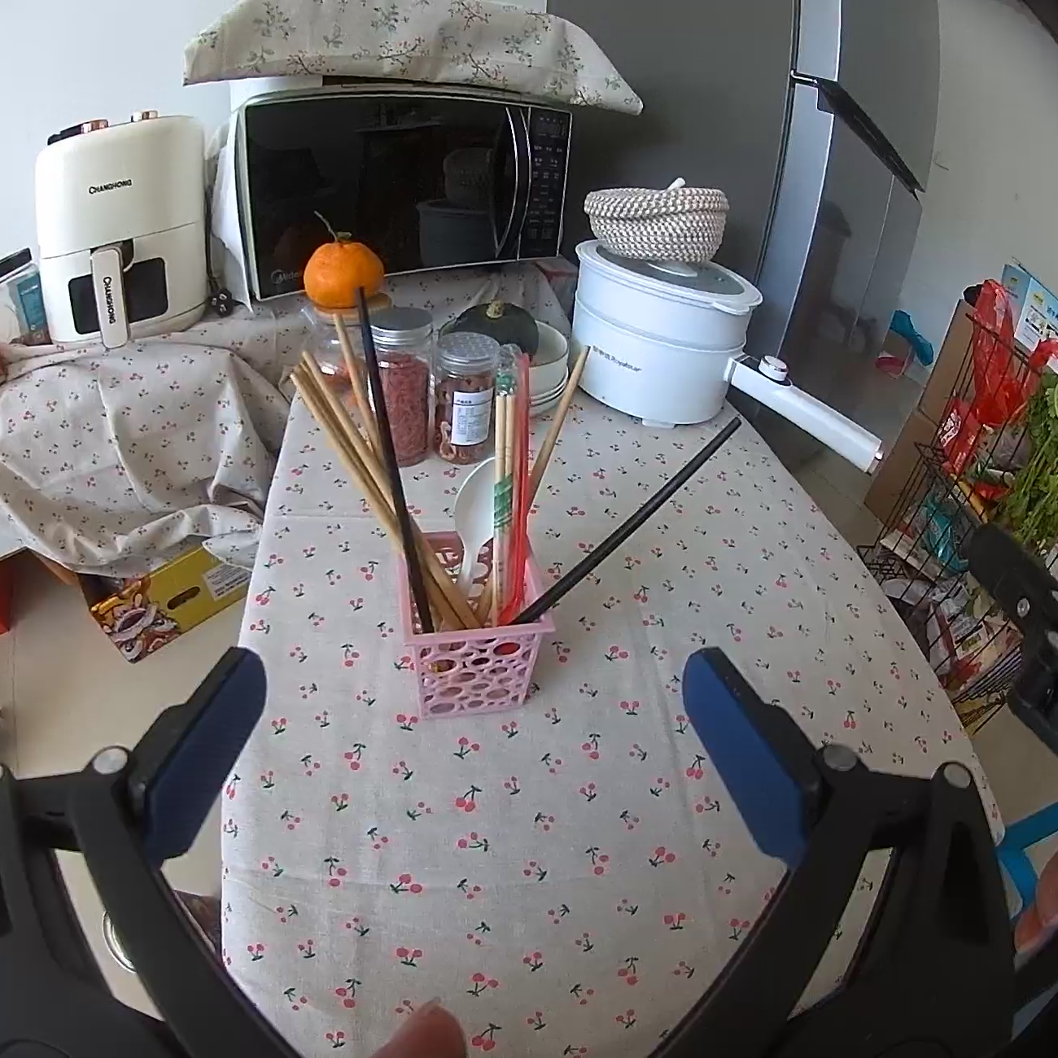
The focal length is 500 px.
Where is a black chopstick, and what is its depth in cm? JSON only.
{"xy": [577, 570], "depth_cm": 23.2}
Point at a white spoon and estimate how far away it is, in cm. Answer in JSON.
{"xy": [474, 509], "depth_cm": 28.0}
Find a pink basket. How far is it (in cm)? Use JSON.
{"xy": [483, 670], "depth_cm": 27.3}
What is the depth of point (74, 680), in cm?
57.5
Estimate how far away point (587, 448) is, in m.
0.536
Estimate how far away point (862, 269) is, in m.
0.643
